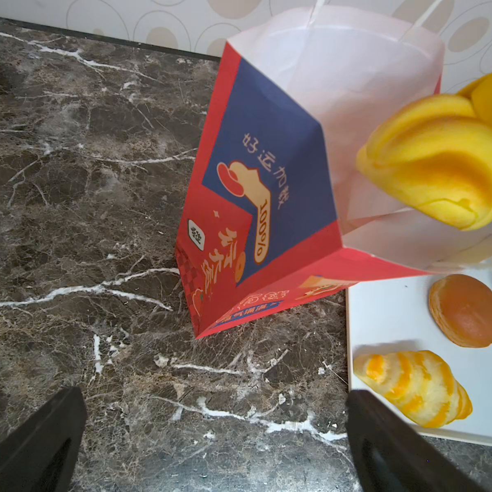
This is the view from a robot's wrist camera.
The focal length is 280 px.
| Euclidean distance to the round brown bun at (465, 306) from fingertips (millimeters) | 442 |
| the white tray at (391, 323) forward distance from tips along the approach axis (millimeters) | 239 |
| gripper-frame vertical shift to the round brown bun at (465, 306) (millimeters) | 151 down |
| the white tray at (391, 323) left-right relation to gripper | right |
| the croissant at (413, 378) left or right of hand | right |
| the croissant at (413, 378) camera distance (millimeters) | 327 |
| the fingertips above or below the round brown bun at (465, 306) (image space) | below |
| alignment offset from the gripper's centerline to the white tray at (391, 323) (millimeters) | 251 right and 182 down |
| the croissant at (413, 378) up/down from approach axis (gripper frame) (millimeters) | 192 down |
